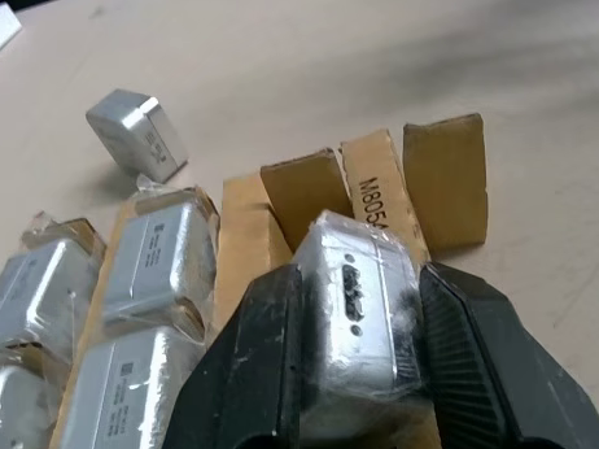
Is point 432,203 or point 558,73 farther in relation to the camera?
point 558,73

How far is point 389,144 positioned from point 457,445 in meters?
0.11

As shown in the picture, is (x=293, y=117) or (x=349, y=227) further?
(x=293, y=117)

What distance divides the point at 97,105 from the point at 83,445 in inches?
7.55

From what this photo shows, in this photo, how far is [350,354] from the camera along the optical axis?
0.08 metres

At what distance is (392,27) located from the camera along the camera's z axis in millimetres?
301

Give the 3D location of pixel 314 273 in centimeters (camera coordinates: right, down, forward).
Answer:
(0.3, 0.9, 9.3)

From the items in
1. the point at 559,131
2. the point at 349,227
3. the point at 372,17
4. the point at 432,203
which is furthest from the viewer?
the point at 372,17

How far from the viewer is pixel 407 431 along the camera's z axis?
0.10 metres

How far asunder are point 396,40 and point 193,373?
26.1 cm

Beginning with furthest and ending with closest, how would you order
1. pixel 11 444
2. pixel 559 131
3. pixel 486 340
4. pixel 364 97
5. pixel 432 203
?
pixel 364 97
pixel 559 131
pixel 432 203
pixel 11 444
pixel 486 340

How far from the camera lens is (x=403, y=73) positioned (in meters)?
0.26

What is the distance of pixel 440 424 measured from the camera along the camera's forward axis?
0.08m

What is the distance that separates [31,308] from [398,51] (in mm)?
220

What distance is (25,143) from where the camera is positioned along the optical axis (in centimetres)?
33.3

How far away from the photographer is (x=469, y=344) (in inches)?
2.71

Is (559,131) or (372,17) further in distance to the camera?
(372,17)

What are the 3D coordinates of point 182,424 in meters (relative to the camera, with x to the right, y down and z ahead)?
(-0.014, 0.024, 0.061)

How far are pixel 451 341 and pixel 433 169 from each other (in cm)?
9.0

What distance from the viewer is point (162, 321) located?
130 millimetres

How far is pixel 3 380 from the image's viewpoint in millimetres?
134

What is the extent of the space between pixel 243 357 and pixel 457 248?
119mm

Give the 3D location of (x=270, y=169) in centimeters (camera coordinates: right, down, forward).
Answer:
(-0.9, -1.7, 16.2)
